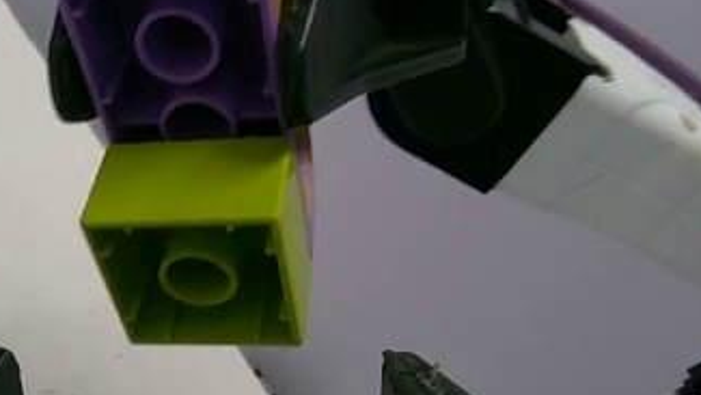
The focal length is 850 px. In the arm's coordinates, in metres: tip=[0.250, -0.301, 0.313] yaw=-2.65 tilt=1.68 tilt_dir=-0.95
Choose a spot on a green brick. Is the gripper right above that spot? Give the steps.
Green brick: pixel (193, 227)
Where the gripper would land: (197, 368)
Offset right in the image ≈ -0.020 m
Offset up in the image ≈ 0.006 m
Image right, in the arm's axes = (cos(yaw), sin(yaw)) = (cos(-2.65), sin(-2.65)) = (-0.882, -0.472)
Image up, in the arm's axes = (-sin(yaw), cos(yaw)) = (0.472, -0.882)
Move = offset right × image right + offset up × image up = -0.020 × (-0.882, -0.472) + 0.006 × (0.472, -0.882) = (0.020, 0.004) m
Target = tip + move = (0.250, -0.301) + (0.020, 0.004) = (0.270, -0.297) m
Length of the move = √(0.020² + 0.004²) = 0.02040 m
Lined up (within 0.02 m)? 0.02040 ≥ 0.02, so no
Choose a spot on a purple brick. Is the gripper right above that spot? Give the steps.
Purple brick: pixel (169, 18)
Where the gripper would land: (197, 368)
Offset right in the image ≈ -0.043 m
Offset up in the image ≈ 0.028 m
Image right, in the arm's axes = (cos(yaw), sin(yaw)) = (cos(-2.65), sin(-2.65)) = (-0.882, -0.472)
Image up, in the arm's axes = (-sin(yaw), cos(yaw)) = (0.472, -0.882)
Move = offset right × image right + offset up × image up = -0.043 × (-0.882, -0.472) + 0.028 × (0.472, -0.882) = (0.051, -0.004) m
Target = tip + move = (0.250, -0.301) + (0.051, -0.004) = (0.301, -0.305) m
Length of the move = √(0.051² + (-0.004)²) = 0.051 m
Lined up (within 0.02 m)? 0.051 ≥ 0.02, so no
